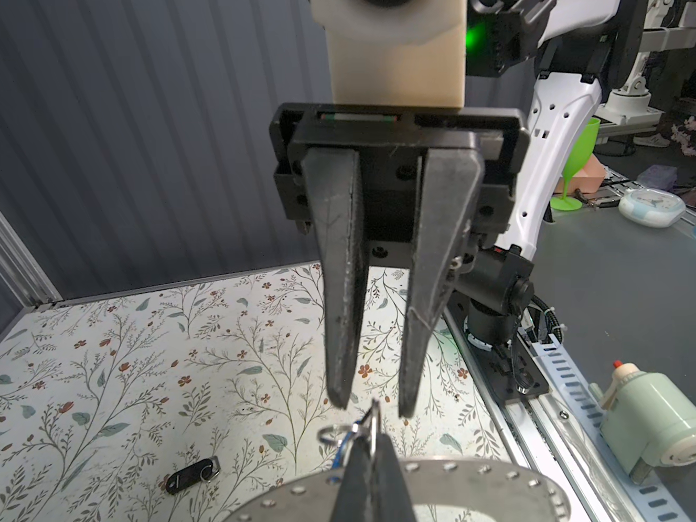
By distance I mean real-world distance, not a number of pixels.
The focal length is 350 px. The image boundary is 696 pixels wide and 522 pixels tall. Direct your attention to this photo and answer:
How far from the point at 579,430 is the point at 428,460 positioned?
15.50 inches

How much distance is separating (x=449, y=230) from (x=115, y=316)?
26.67 inches

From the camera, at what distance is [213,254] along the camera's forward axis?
2.392ft

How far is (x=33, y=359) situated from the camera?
1.877 ft

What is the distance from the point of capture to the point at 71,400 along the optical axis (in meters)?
0.503

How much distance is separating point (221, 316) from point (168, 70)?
1.192 feet

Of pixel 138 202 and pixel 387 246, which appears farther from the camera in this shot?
pixel 138 202

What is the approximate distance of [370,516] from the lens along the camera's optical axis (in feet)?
0.224

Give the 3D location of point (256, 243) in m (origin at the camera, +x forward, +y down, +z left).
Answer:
(0.724, -0.033, 0.180)

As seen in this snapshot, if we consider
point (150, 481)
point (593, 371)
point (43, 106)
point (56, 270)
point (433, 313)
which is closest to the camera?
point (433, 313)

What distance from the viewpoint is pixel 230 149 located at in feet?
2.032

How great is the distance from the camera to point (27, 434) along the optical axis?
18.57 inches

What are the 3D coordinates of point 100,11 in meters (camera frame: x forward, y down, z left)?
(0.502, -0.322, 0.338)

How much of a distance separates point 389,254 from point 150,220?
64.2 cm

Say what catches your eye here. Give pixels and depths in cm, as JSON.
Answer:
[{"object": "black tag", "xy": [192, 475], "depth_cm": 40.2}]

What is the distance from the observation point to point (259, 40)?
535 millimetres

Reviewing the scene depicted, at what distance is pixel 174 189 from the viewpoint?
2.131 feet

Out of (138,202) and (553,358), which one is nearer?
(553,358)
